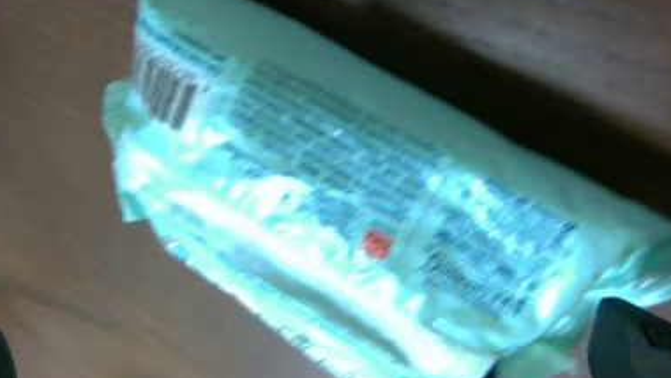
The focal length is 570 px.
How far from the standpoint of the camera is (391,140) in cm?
10.9

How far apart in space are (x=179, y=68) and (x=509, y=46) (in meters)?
0.066

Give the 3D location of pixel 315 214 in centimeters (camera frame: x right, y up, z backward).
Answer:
(-0.4, -0.5, -11.6)

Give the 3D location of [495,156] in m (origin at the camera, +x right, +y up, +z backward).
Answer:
(0.029, 0.006, -0.107)

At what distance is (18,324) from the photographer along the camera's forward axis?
0.958ft

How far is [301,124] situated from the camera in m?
0.112

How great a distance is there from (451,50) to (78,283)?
192 millimetres

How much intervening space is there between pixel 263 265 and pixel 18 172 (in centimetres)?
13.9

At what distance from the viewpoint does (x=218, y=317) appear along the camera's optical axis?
0.201 meters

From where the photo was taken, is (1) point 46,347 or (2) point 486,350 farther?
(1) point 46,347

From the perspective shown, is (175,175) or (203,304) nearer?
(175,175)

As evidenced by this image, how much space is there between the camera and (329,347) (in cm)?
13.5

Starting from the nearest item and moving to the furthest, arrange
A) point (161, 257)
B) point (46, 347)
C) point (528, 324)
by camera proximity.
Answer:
point (528, 324), point (161, 257), point (46, 347)

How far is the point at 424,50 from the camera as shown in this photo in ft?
0.385

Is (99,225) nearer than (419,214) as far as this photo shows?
No

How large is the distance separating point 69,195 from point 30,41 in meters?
0.060

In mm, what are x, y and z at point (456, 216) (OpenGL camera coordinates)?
(22, -5, -107)

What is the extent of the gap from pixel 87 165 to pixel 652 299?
16.7cm

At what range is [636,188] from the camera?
11.4cm

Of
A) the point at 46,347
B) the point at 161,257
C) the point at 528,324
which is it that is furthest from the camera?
the point at 46,347

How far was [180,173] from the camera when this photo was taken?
0.418 feet

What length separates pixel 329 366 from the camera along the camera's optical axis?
14.0 centimetres
